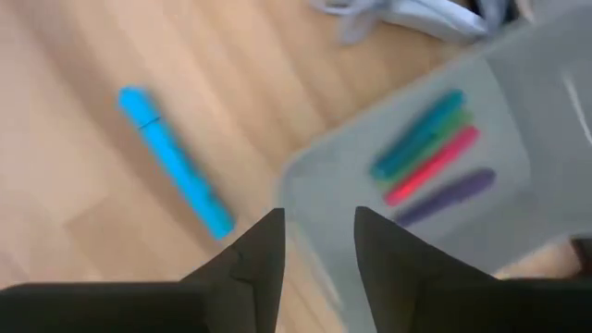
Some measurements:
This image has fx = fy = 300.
Q: Direction check: does moving the teal marker at [136, 104] to the green marker at [461, 119] mean going left or right in the image?
A. left
B. right
A: B
Q: Which way across the photo must the purple marker at [475, 181] be dragged so that it reaches the teal marker at [136, 104]? Choose right or left.
A. left
B. right
A: A
Q: Looking at the frame, which way is the purple marker at [475, 181] from the teal marker at [136, 104], up or down?
A. up
B. down
A: B
Q: Does the teal marker at [136, 104] come in wider than 3 cm?
A. Yes
B. No
A: B
Q: Seen from the wrist camera, is moving the red marker at [450, 152] toward the teal marker at [136, 104] a move to the right or to the left?
A. right
B. left
A: B
Q: To put the purple marker at [475, 181] at the green marker at [461, 119], which way in the frame must it move? Choose up or down.
A. up
B. down
A: A
